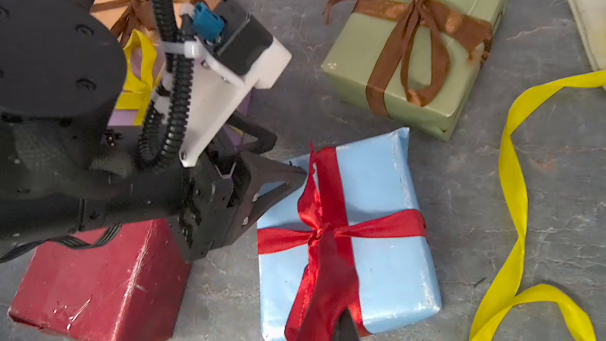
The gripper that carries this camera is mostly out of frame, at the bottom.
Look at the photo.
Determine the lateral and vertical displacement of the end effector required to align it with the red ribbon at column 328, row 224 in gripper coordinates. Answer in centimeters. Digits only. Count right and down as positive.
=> [0.2, 10.5]
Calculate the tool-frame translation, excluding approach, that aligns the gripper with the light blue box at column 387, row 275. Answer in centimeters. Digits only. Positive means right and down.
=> [4.4, 12.0]
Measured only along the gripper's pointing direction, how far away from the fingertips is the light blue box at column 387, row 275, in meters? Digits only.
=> 0.127
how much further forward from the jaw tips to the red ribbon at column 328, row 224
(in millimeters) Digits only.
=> 159
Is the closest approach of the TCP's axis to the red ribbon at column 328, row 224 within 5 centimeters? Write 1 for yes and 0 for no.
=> 0
